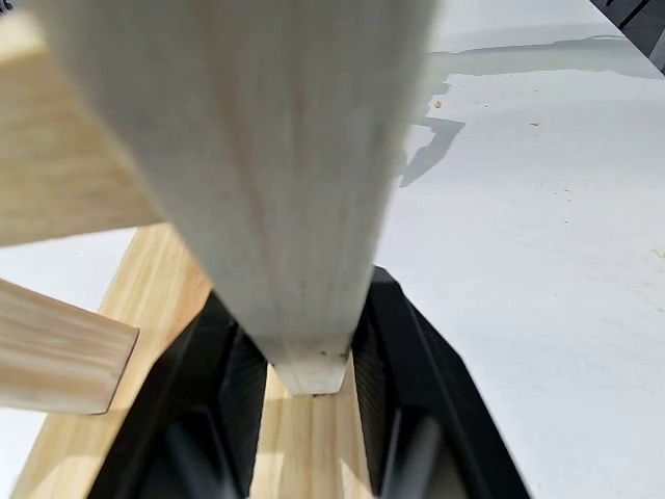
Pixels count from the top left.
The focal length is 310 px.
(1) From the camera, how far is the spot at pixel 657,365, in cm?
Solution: 13.3
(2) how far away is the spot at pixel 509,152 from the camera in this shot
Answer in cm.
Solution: 23.9
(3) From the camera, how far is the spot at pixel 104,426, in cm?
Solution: 14.8
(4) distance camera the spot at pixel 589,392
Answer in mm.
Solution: 132
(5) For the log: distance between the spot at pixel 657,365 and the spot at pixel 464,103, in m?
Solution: 0.247
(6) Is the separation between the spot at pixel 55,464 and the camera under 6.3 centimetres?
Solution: nope
